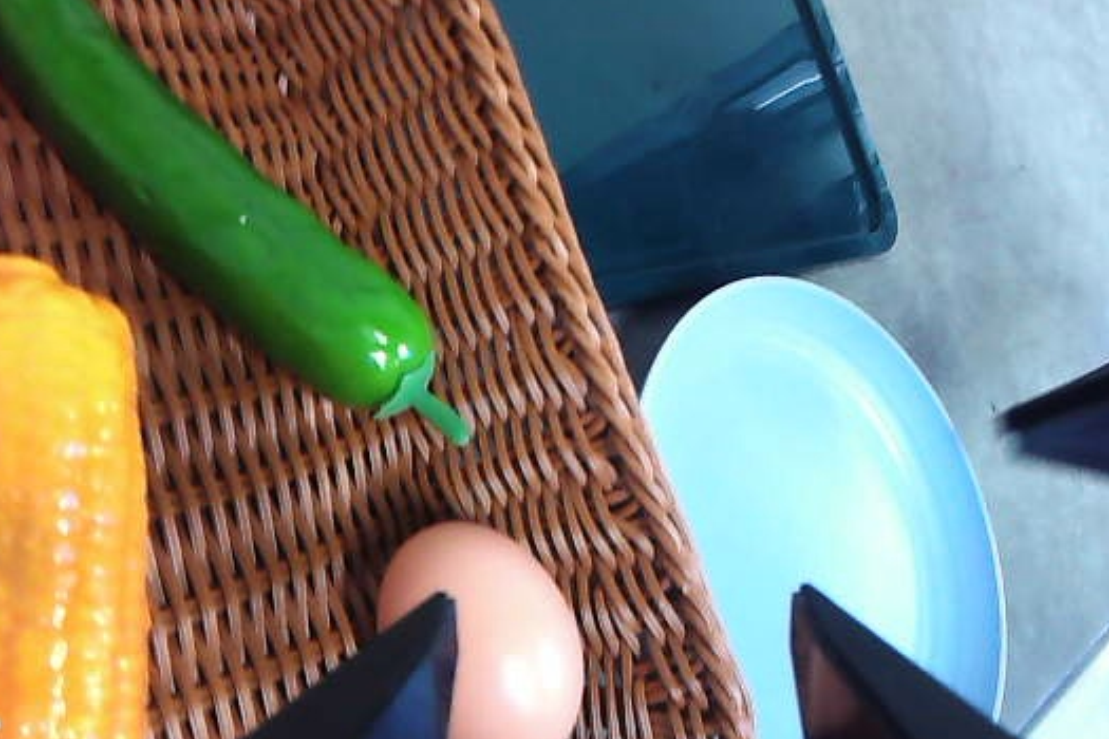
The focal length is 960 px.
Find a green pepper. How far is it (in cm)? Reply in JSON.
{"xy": [317, 305], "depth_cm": 22.0}
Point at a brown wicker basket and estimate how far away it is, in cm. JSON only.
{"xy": [317, 13], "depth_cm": 26.6}
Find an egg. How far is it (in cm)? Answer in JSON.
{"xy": [518, 647], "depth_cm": 21.9}
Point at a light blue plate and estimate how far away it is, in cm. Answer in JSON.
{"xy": [818, 469], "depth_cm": 38.8}
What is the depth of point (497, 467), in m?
0.25
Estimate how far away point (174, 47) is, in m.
0.25
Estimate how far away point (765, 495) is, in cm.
36.4
